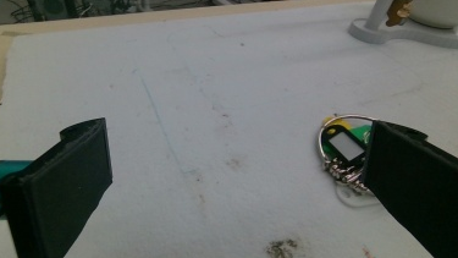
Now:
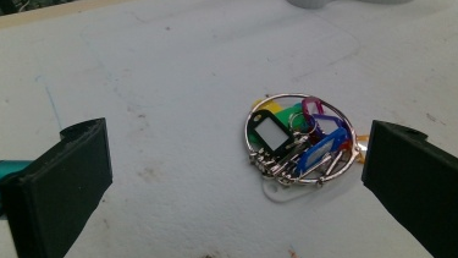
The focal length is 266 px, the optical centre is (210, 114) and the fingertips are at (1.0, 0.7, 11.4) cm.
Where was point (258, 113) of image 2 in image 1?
[331, 127]
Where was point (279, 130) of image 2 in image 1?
[354, 143]
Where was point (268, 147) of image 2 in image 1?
[342, 157]
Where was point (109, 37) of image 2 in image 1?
[191, 45]
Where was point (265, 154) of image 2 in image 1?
[339, 163]
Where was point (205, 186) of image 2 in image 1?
[285, 182]
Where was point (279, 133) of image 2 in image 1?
[354, 147]
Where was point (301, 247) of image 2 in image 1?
[374, 248]
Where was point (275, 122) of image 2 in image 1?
[350, 137]
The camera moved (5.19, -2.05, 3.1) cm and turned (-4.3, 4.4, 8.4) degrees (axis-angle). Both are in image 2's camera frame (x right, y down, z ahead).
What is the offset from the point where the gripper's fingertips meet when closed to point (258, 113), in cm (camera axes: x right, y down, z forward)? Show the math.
Same point in image 1: (331, 127)
Lens distortion: small
Corrected for the turn = (331, 127) rotated by (4.3, -4.4, -8.4) degrees = (306, 91)
Parallax in x = 306 - 258 = 48 px
Pixels from centre = 306 - 210 = 96 px
Depth = (focal length × move right - pixels from centre × move ahead) / parallax = (266 × 5.19 - 96 × 3.1) / 48 = (1380.54 - 297.6) / 48 = 1082.94 / 48 = 22.6 cm
Right of the camera = (x - centre x) × depth / focal length = (258 - 210) × 22.6 / 266 = 4.1 cm
Down from the camera = (y - centre y) × depth / focal length = (113 - 114) × 22.6 / 266 = -0.1 cm
Offset = (right, down, depth) - fingertips = (4.1, -0.1, 22.6) - (1.0, 0.7, 11.4) = (3.1, -0.8, 11.2) cm
Between the fingers? no
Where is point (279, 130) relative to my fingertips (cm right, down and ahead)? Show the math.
Same point in image 1: (354, 143)
Lens distortion: small
Corrected for the turn = (354, 143) rotated by (4.3, -4.4, -8.4) degrees = (329, 103)
Parallax in x = 329 - 279 = 50 px
Pixels from centre = 329 - 210 = 119 px
Depth = (focal length × move right - pixels from centre × move ahead) / parallax = (266 × 5.19 - 119 × 3.1) / 50 = (1380.54 - 368.9) / 50 = 1011.64 / 50 = 20.2 cm
Right of the camera = (x - centre x) × depth / focal length = (279 - 210) × 20.2 / 266 = 5.2 cm
Down from the camera = (y - centre y) × depth / focal length = (130 - 114) × 20.2 / 266 = 1.2 cm
Offset = (right, down, depth) - fingertips = (5.2, 1.2, 20.2) - (1.0, 0.7, 11.4) = (4.2, 0.5, 8.8) cm
Between the fingers? no
